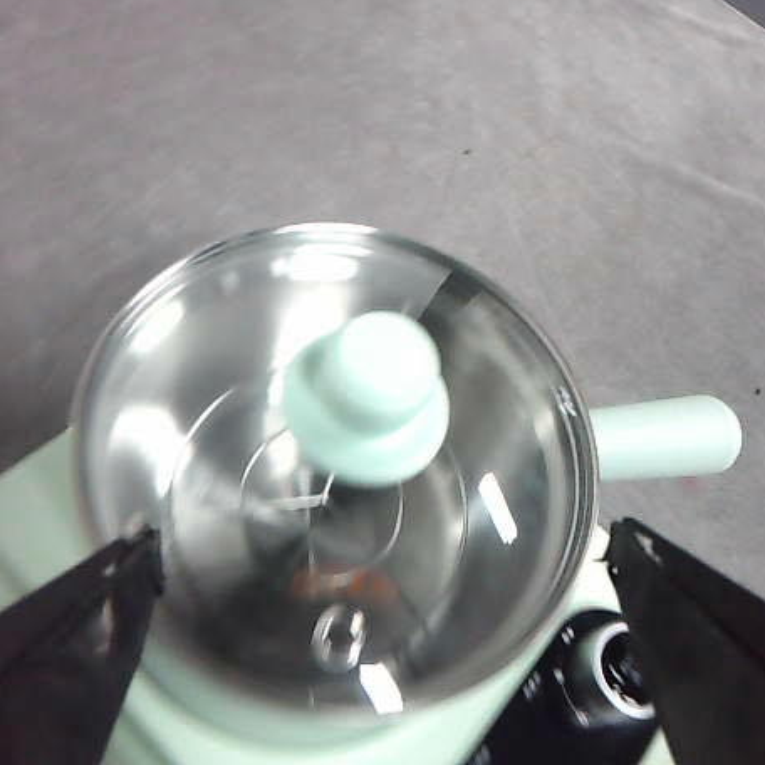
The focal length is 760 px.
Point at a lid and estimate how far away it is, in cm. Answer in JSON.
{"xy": [324, 411], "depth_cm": 20.6}
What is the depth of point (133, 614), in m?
0.110
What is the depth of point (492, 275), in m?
0.473
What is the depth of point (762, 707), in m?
0.080
